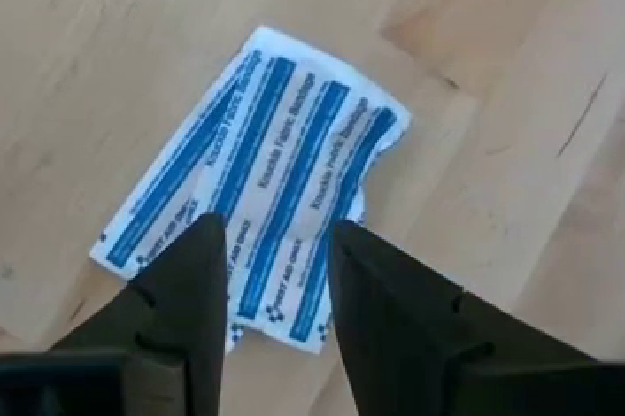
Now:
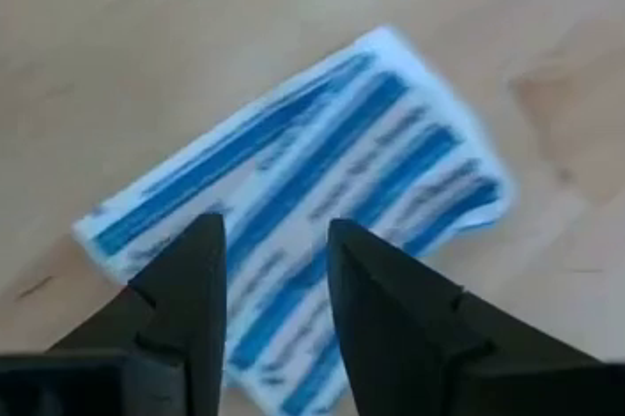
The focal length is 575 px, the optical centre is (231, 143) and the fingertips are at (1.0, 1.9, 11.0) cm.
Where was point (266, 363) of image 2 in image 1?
[267, 306]
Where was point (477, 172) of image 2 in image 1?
[370, 107]
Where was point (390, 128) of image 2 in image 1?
[294, 98]
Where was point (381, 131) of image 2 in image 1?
[288, 103]
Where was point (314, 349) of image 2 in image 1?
[302, 281]
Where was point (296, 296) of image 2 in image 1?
[272, 249]
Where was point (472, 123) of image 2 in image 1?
[353, 72]
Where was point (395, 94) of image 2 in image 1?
[288, 72]
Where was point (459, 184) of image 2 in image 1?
[363, 121]
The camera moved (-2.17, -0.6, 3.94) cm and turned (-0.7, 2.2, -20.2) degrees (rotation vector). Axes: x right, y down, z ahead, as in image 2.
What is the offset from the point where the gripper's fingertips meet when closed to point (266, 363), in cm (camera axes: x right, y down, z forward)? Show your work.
Same point in image 1: (267, 306)
Lens distortion: small
Corrected for the turn = (267, 306) rotated by (0.7, -2.2, 20.2) degrees = (188, 297)
Shift in x = 188 - 266 = -78 px
Pixels from centre = 188 - 231 = -43 px
Depth = (focal length * move right - pixels from centre * move ahead) / shift = (575 * (-2.17) - (-43) * 3.94) / (-78) = (-1247.75 - (-169.42)) / (-78) = -1078.33 / (-78) = 13.8 cm
Right of the camera = (x - centre x) * depth / focal length = (266 - 231) * 13.8 / 575 = 0.8 cm
Down from the camera = (y - centre y) * depth / focal length = (363 - 143) * 13.8 / 575 = 5.3 cm
Offset = (right, down, depth) - fingertips = (0.8, 5.3, 13.8) - (1.0, 1.9, 11.0) = (-0.2, 3.4, 2.8) cm
Between the fingers? no
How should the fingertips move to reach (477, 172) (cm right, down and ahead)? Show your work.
Same point in image 1: (370, 107)
Lens distortion: small
Corrected for the turn = (370, 107) rotated by (0.7, -2.2, 20.2) degrees = (352, 146)
Shift in x = 352 - 477 = -125 px
Pixels from centre = 352 - 231 = 121 px
Depth = (focal length * move right - pixels from centre * move ahead) / shift = (575 * (-2.17) - 121 * 3.94) / (-125) = (-1247.75 - 476.74) / (-125) = -1724.49 / (-125) = 13.8 cm
Right of the camera = (x - centre x) * depth / focal length = (477 - 231) * 13.8 / 575 = 5.9 cm
Down from the camera = (y - centre y) * depth / focal length = (172 - 143) * 13.8 / 575 = 0.7 cm
Offset = (right, down, depth) - fingertips = (5.9, 0.7, 13.8) - (1.0, 1.9, 11.0) = (4.9, -1.2, 2.8) cm
Between the fingers? no
